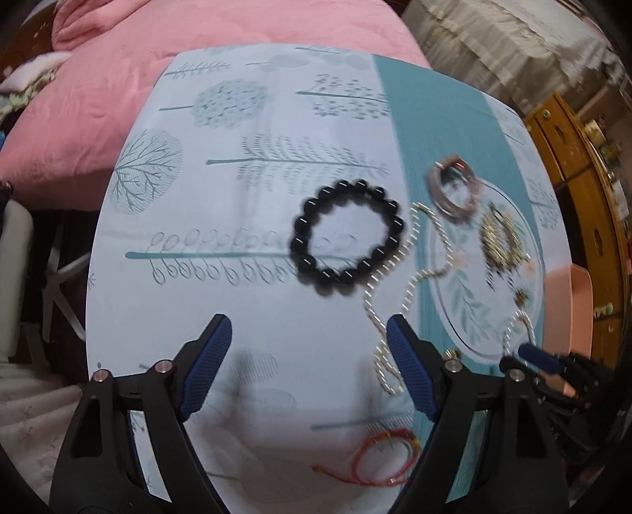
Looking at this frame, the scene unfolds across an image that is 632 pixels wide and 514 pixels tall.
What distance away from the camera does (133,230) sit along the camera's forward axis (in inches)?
6.43

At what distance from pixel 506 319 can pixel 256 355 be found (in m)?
0.24

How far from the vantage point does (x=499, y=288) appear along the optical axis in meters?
0.19

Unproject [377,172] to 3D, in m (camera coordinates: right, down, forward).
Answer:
(0.060, -0.069, 0.205)

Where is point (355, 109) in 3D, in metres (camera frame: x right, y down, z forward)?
(0.049, -0.149, 0.227)

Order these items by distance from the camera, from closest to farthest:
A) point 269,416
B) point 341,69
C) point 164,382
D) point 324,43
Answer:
point 164,382
point 269,416
point 341,69
point 324,43

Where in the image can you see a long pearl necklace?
(395, 276)

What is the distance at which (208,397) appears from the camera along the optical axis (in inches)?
5.44

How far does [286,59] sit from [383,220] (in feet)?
0.81

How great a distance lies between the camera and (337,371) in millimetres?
155

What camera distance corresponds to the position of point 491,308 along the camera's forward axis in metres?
0.18

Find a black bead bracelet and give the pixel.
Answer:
[348,237]

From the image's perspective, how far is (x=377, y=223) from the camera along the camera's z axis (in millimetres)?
190

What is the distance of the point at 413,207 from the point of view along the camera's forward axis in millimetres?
200

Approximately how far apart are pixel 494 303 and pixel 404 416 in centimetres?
13.8

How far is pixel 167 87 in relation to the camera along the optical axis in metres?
0.21

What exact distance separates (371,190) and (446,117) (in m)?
0.19

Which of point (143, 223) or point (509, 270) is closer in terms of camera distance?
point (143, 223)

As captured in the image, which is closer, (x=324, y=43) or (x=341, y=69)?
(x=341, y=69)
